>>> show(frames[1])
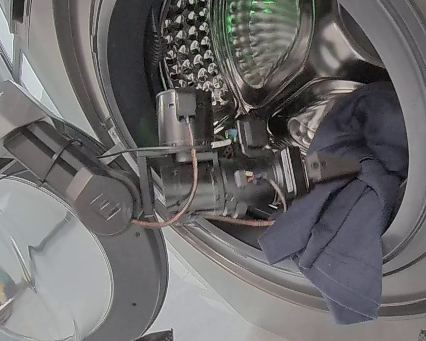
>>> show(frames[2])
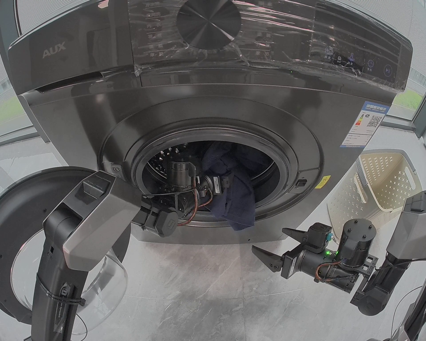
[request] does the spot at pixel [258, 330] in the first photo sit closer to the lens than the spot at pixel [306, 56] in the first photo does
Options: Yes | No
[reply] No
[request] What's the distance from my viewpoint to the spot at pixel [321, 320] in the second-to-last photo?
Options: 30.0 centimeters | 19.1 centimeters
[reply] 30.0 centimeters
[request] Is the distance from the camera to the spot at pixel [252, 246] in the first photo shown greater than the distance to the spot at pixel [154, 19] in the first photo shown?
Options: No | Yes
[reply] Yes
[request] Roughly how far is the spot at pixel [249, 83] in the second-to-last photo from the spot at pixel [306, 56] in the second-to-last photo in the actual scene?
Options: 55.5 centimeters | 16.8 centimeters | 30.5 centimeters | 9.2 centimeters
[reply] 16.8 centimeters
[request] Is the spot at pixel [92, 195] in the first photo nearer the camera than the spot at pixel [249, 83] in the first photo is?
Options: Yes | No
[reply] Yes
